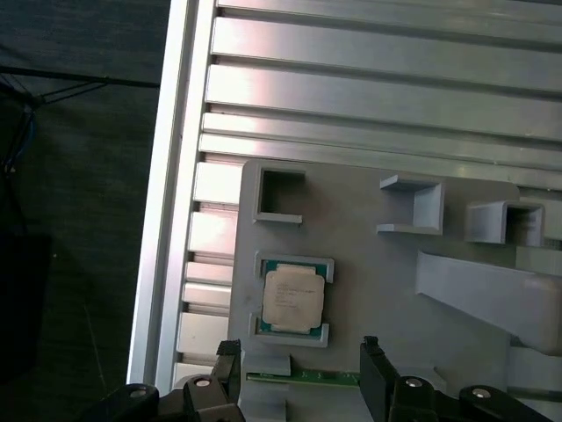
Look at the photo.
Operator: Can I get the width of the grey holder at 502,221?
Robot: 1.1 inches.
Operator: What distance is the grey holder at 502,221 from the camera at?
Robot: 9.1 inches.
